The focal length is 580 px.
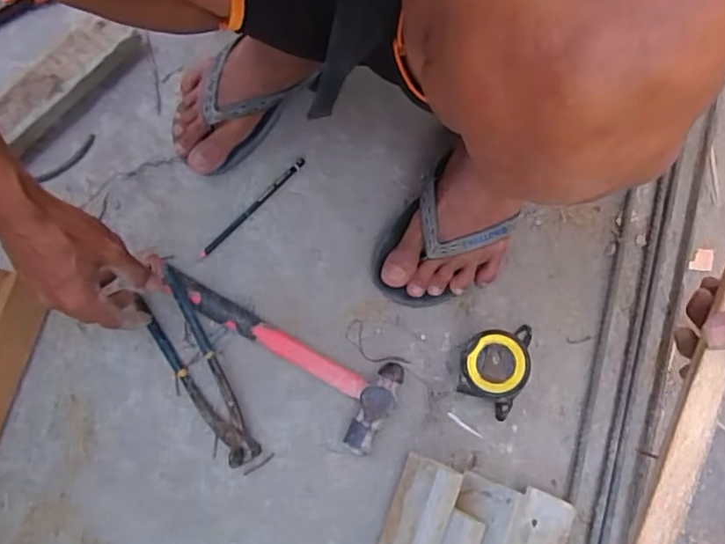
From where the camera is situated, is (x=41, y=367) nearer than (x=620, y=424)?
No

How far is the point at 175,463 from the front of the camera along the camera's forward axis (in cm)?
60.9

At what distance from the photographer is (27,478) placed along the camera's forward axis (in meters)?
0.61

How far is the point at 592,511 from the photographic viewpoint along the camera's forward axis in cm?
56.8

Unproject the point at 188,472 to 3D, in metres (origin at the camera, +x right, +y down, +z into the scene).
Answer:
(-0.175, 0.203, 0.605)

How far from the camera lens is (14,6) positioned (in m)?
0.70

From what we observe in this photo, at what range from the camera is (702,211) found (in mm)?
630

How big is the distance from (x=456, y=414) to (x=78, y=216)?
1.302 ft

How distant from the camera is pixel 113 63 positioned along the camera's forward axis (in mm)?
698

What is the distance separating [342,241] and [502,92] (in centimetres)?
45.3

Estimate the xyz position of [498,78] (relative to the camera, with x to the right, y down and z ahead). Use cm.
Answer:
(4.8, -6.8, 20.2)

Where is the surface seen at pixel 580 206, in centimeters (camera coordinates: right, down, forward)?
(24.4, -7.4, 64.1)

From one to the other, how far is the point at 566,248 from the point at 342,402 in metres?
0.29

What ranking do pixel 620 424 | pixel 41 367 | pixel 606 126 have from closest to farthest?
pixel 606 126 → pixel 620 424 → pixel 41 367

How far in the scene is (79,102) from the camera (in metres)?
0.70

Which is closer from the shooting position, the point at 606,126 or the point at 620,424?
the point at 606,126

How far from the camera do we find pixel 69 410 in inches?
24.60

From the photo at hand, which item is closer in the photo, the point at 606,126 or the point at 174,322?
the point at 606,126

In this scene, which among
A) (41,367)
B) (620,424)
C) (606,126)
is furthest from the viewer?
(41,367)

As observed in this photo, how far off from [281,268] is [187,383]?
0.15 metres

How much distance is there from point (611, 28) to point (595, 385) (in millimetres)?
483

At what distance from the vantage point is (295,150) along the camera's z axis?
26.94 inches

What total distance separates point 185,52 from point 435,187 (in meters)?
0.36
